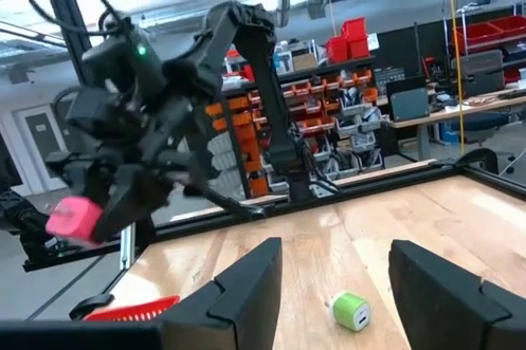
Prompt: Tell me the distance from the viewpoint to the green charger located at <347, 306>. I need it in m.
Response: 0.36 metres

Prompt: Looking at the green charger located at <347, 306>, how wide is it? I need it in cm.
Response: 4 centimetres

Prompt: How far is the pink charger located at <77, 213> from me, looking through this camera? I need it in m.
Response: 0.31 metres

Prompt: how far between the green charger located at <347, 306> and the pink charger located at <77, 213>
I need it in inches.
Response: 11 inches

